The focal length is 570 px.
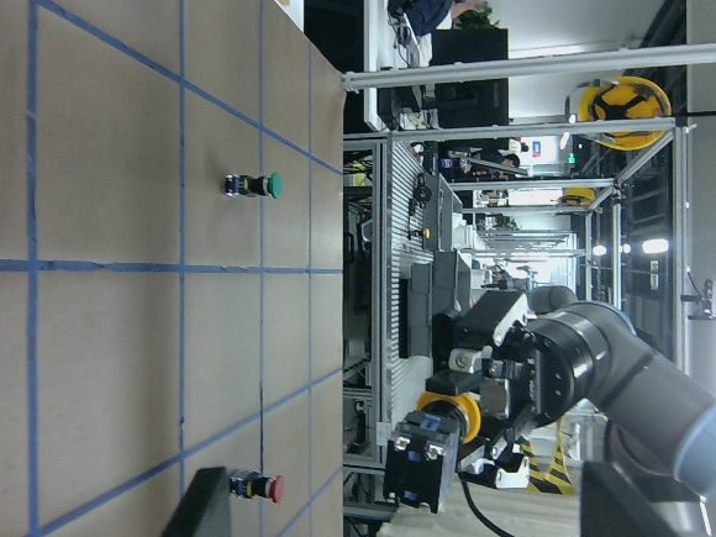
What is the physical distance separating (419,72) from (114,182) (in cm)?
93.1

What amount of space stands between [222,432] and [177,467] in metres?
0.119

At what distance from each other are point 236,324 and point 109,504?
1.075 ft

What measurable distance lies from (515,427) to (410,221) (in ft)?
6.372

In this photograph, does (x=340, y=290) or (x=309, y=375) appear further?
(x=340, y=290)

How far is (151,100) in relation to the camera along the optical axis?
671 mm

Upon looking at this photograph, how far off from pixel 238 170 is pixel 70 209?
1.178 feet

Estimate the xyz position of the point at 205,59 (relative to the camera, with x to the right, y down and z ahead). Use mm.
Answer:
(-209, -286, 785)

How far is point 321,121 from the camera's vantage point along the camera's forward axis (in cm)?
124.7

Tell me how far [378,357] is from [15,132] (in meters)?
1.590

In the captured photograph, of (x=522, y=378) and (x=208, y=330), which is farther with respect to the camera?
(x=208, y=330)

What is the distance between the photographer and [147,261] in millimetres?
667

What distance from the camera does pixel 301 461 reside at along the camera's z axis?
1160 millimetres

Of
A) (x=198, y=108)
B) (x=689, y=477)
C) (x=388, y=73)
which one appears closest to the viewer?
(x=689, y=477)

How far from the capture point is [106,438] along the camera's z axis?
1.976ft

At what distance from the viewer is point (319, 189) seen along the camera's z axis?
1237mm

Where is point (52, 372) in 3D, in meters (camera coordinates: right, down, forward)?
(-0.284, 0.096, 0.531)

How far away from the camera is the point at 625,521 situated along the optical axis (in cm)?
12.0

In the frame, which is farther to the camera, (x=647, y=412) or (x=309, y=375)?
(x=309, y=375)

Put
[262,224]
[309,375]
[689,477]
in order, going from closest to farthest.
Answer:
[689,477], [262,224], [309,375]

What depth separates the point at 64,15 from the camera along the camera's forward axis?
1.763ft

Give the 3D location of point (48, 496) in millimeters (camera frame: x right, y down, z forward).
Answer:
(-286, 212, 527)

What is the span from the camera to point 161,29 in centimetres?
68.4
